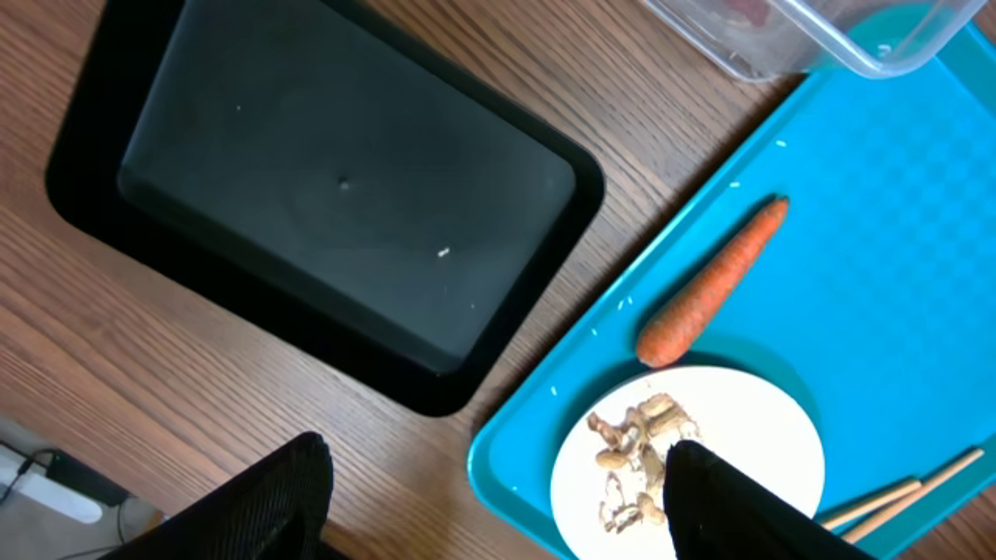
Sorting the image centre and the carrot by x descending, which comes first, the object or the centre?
The object
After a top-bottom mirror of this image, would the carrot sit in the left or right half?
Right
